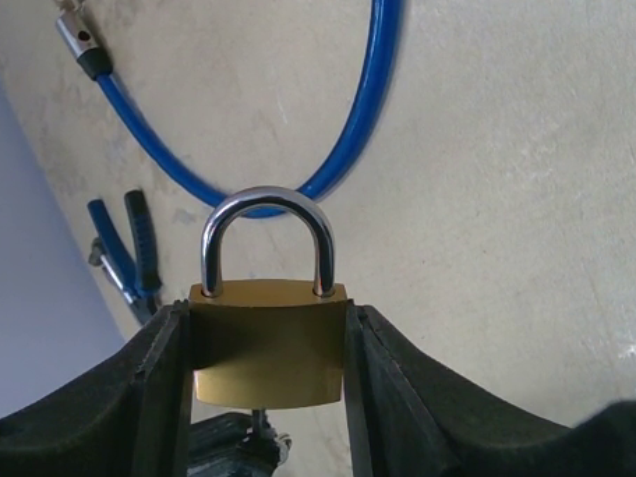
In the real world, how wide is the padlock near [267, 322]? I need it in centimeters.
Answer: 3.7
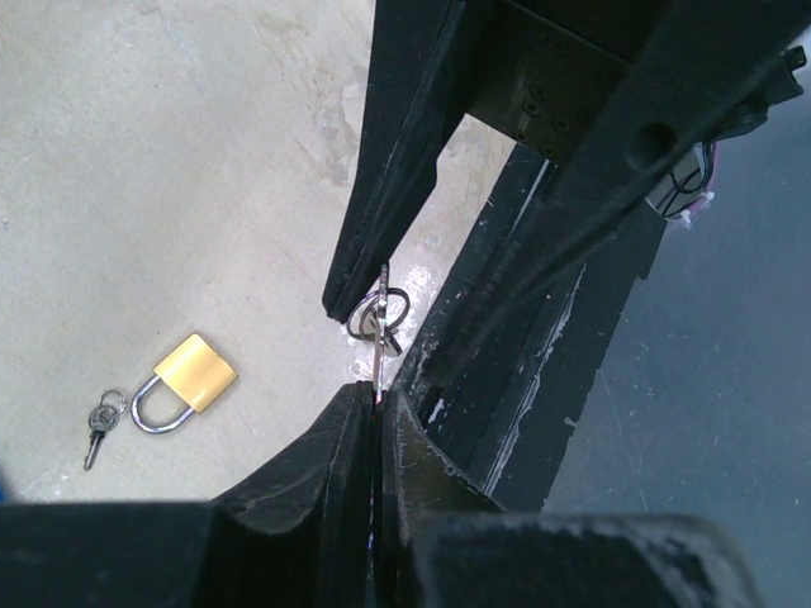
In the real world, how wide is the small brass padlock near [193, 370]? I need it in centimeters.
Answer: 3.5
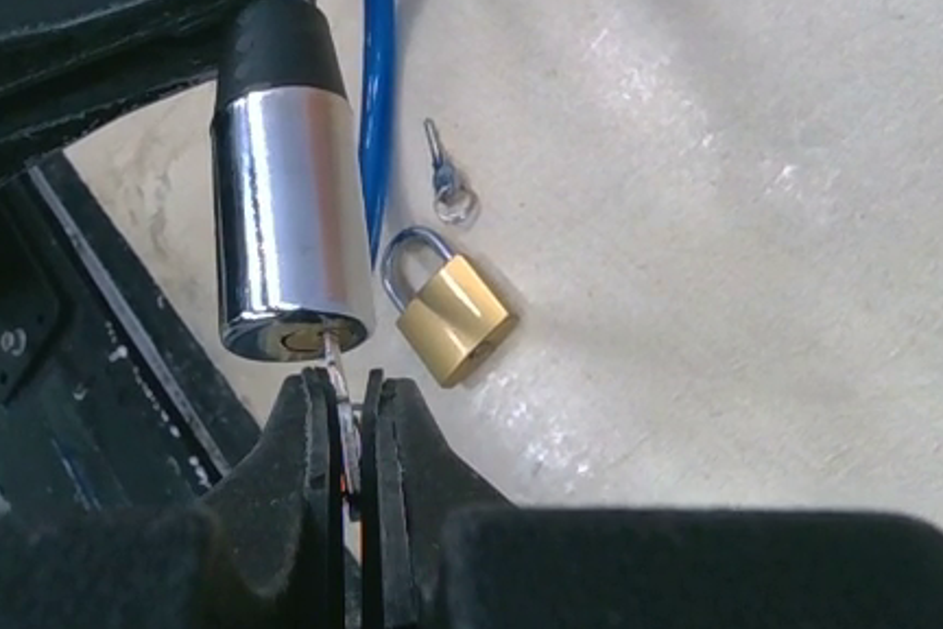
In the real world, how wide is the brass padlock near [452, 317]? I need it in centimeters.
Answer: 3.6
